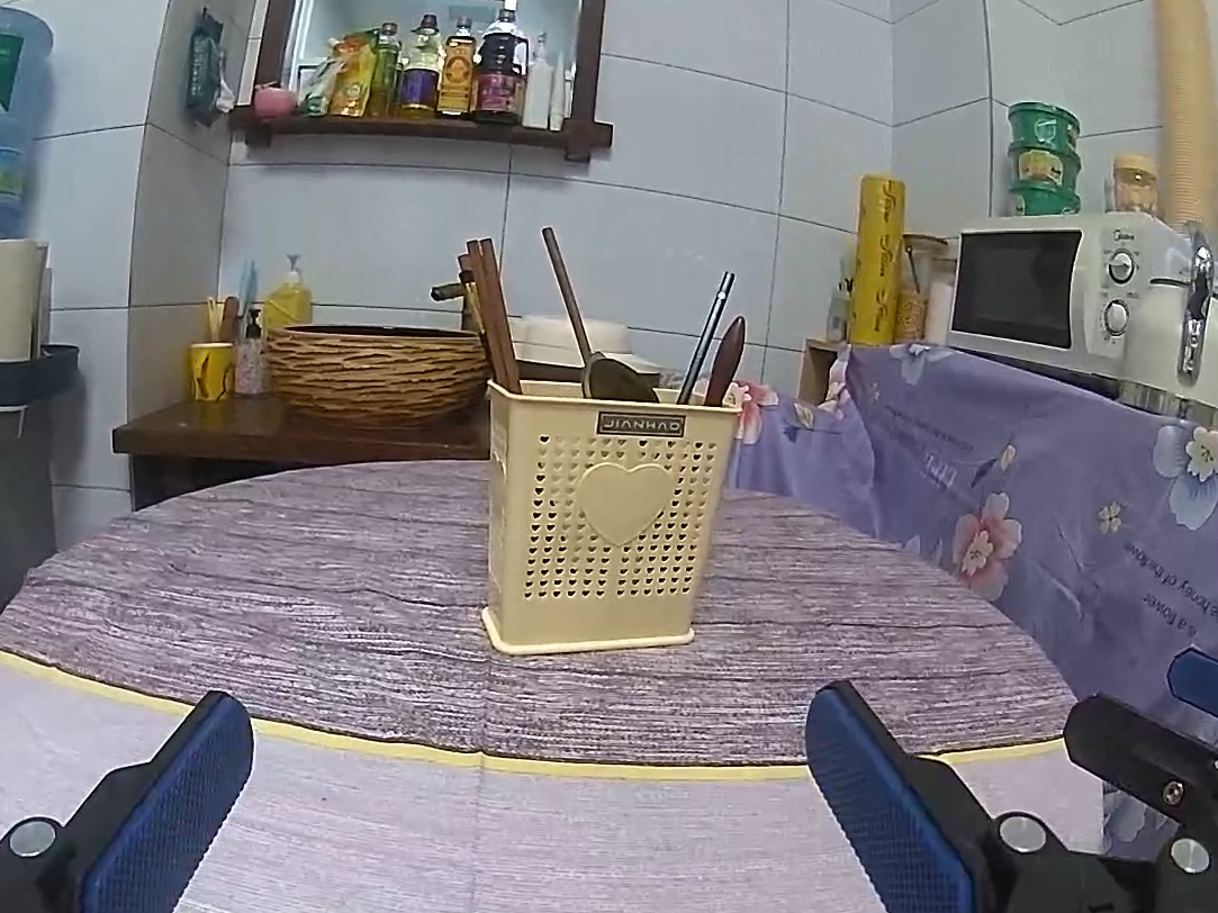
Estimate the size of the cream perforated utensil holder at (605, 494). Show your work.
Actual span ≈ 13.7 cm
Opposite edges: (490, 516), (715, 523)
Apparent span = sqrt((715 - 490)^2 + (523 - 516)^2) = 225 px
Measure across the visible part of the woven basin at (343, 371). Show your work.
Actual span ≈ 14.3 cm
Opposite edges: (375, 424), (378, 326)
Apparent span = sqrt((378 - 375)^2 + (424 - 326)^2) = 98 px
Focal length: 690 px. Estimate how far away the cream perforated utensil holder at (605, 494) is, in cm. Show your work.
Distance = focal length * actual span / apparent span = 690 * 13.7 / 225 = 42.0 cm
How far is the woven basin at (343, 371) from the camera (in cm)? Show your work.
Distance = focal length * actual span / apparent span = 690 * 14.3 / 98 = 100.7 cm
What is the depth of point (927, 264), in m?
1.150
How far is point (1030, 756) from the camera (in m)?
0.298
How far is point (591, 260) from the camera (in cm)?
135.7
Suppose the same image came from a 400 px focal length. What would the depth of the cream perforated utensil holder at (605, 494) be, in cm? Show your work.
Distance = focal length * actual span / apparent span = 400 * 13.7 / 225 = 24.4 cm
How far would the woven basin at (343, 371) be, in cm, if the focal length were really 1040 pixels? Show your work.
Distance = focal length * actual span / apparent span = 1040 * 14.3 / 98 = 151.8 cm
